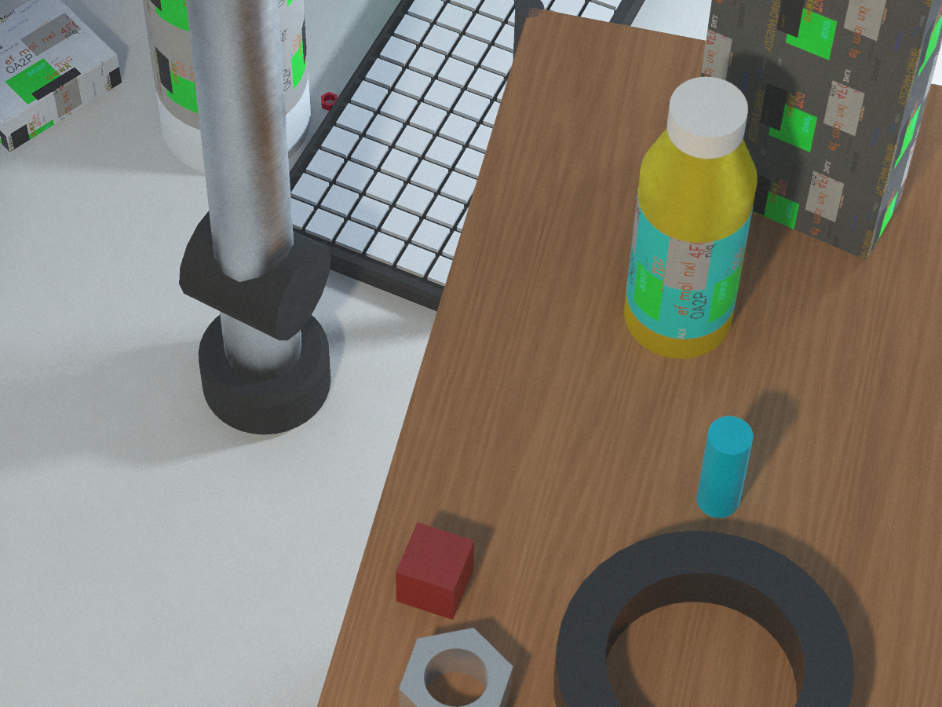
**Question:** Roughly how much farther back than the cube at pixel (434, 570) is the nut at pixel (328, 97)? (Unit: m)
**Answer:** 0.487 metres

**Question:** Depth estimate for the bottle at pixel (691, 223), please. (Unit: m)
**Answer:** 0.956 metres

**Question:** Camera-wise, pixel (304, 554) or pixel (699, 276), which is closer?
**Answer:** Pixel (699, 276)

**Question:** How far is the nut at pixel (328, 97) from the cube at pixel (434, 570)? (Unit: m)
**Answer:** 0.545 metres

